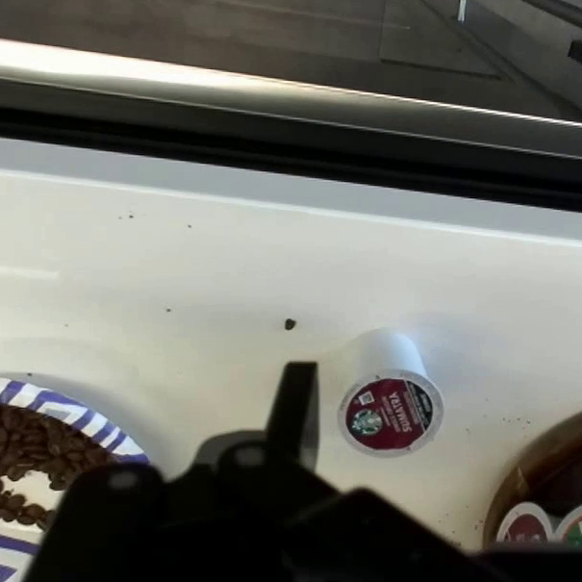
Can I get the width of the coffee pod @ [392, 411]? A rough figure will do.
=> 5 centimetres
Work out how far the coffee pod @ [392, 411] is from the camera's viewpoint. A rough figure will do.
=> 32 centimetres
